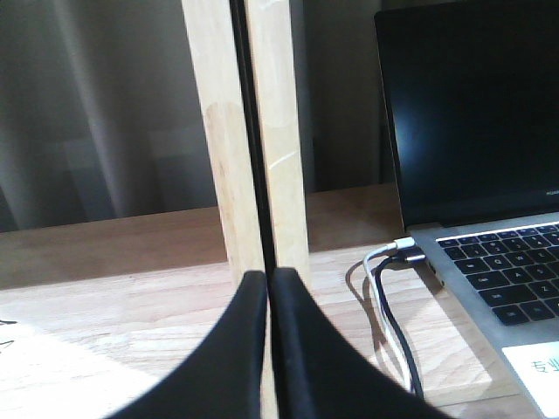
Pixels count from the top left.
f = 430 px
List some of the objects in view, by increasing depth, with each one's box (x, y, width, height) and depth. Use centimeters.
- black cable: [374, 254, 50, 145], 27.8 cm
- white cable: [362, 237, 53, 155], 40.0 cm
- gray laptop: [375, 0, 184, 418], 42.6 cm

